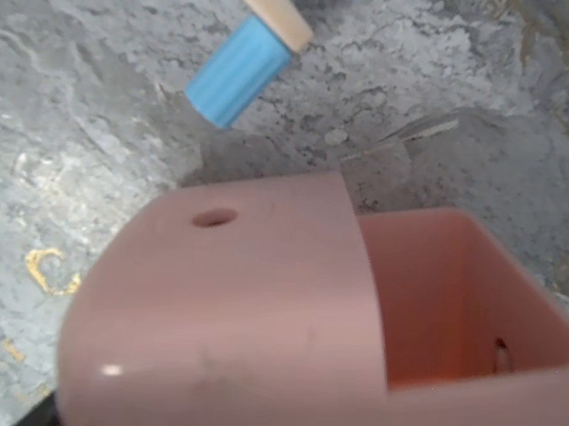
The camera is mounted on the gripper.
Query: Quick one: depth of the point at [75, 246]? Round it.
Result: 4 in
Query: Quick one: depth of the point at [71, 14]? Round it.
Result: 4 in
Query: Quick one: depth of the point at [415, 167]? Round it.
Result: 4 in
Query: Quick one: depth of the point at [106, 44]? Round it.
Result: 4 in
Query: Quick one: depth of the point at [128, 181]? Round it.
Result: 4 in
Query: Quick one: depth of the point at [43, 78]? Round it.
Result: 4 in
